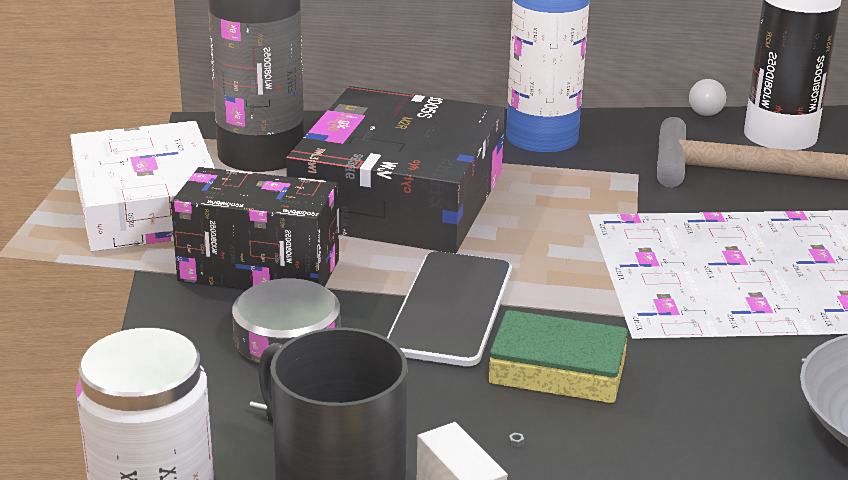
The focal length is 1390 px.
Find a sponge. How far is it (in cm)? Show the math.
Position in the image: (558, 356)
Opposite edges: (492, 345), (622, 366)
Apparent size = √((622 - 492)² + (366 - 345)²) = 132 px
Real size ≈ 9.9 cm
Distance = focal length × real size / apparent size = 1390 × 9.9 / 132 = 104.2 cm
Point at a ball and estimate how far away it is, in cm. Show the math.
Position in the image: (707, 97)
Opposite edges: (689, 97), (725, 97)
Apparent size = 725 - 689 = 36 px
Real size ≈ 3.8 cm
Distance = focal length × real size / apparent size = 1390 × 3.8 / 36 = 146.7 cm
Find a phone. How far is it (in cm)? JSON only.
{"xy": [451, 308], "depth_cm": 114.0}
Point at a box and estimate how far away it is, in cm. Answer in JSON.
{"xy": [404, 165], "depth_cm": 122.5}
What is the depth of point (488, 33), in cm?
167.5
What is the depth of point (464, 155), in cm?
124.5
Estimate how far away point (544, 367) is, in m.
1.044
